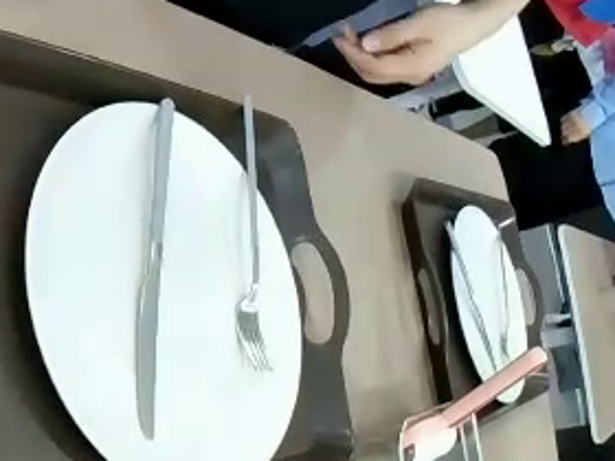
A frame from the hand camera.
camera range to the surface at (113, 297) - 17.9 in
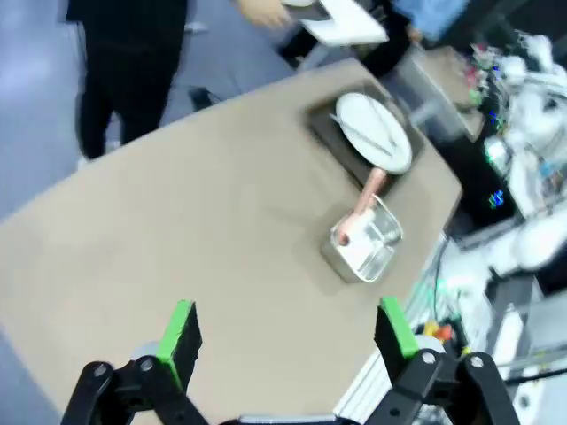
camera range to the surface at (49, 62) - 51.6 in
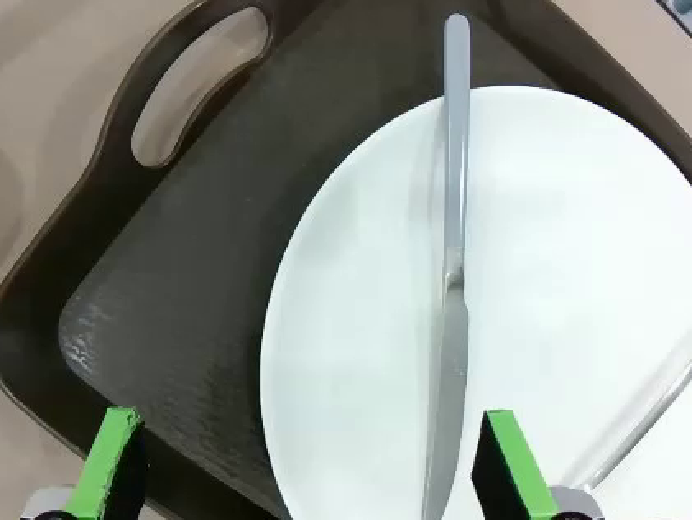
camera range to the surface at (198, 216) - 9.5 in
